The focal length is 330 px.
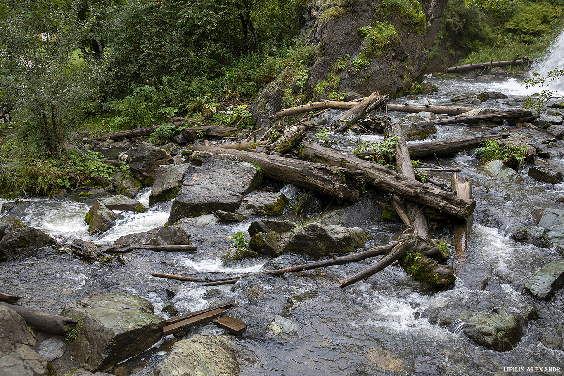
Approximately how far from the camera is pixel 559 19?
2575 cm

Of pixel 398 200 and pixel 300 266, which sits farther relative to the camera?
pixel 398 200

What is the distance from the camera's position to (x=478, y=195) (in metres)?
6.62

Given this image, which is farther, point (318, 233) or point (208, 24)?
point (208, 24)

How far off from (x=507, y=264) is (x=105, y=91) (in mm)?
21849

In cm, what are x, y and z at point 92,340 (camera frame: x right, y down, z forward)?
(-189, 153, 326)

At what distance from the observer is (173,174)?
28.0ft

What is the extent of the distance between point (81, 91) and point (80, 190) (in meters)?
2.96

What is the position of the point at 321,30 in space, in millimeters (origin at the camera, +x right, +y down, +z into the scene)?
(1790, -7160, 14836)

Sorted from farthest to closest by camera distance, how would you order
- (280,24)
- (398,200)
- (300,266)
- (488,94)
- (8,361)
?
(280,24)
(488,94)
(398,200)
(300,266)
(8,361)

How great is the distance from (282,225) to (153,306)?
2714 millimetres

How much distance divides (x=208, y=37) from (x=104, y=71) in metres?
7.43

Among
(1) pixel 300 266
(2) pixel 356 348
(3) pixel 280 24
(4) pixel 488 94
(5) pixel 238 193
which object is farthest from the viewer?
(3) pixel 280 24

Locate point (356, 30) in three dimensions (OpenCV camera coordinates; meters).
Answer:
(3.38, -7.10, 14.75)

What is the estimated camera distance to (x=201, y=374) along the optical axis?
2928mm

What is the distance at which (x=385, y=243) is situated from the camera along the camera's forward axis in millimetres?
5539

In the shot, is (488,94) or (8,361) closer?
(8,361)

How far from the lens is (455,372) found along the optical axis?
3.14m

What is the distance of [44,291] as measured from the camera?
4602mm

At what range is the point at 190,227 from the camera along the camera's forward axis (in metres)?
6.63

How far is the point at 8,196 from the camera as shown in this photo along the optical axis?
29.5 feet

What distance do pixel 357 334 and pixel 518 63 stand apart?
28.8 metres

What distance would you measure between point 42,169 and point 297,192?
750 cm
